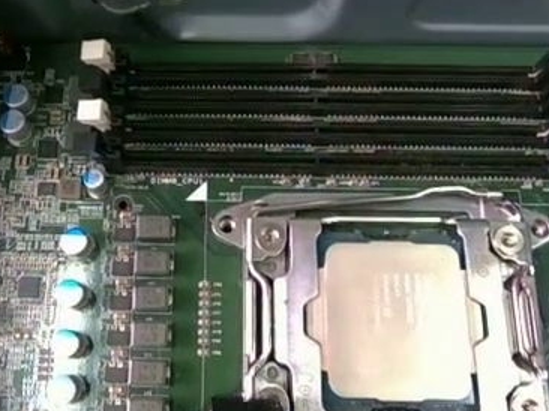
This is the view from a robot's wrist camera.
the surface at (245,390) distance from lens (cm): 16
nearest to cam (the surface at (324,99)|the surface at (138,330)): surface at (138,330)
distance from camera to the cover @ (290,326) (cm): 17
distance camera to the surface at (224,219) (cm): 18
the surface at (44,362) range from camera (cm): 16
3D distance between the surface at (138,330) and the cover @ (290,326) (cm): 4
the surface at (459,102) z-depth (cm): 19
